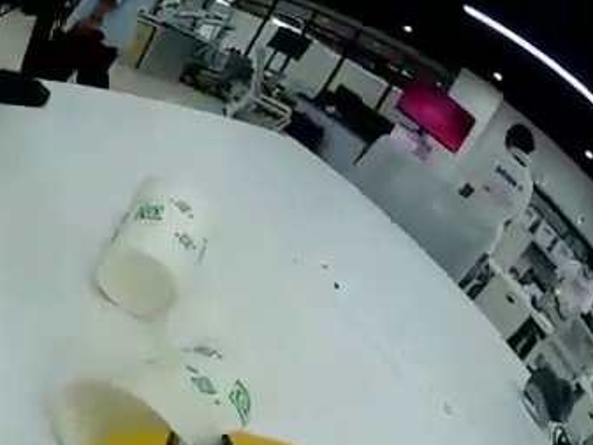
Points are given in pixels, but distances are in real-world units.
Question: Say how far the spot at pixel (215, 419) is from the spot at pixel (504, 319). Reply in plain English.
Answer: Close to 274 centimeters.

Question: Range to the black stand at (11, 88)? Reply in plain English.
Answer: I'd say 34 centimeters.

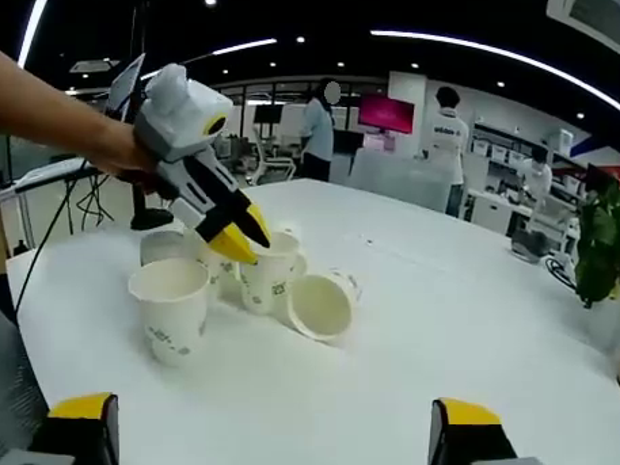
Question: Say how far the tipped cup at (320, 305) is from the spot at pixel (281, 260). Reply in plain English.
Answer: Close to 6 centimeters.

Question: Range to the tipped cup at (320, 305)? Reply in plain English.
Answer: I'd say 29 centimeters.

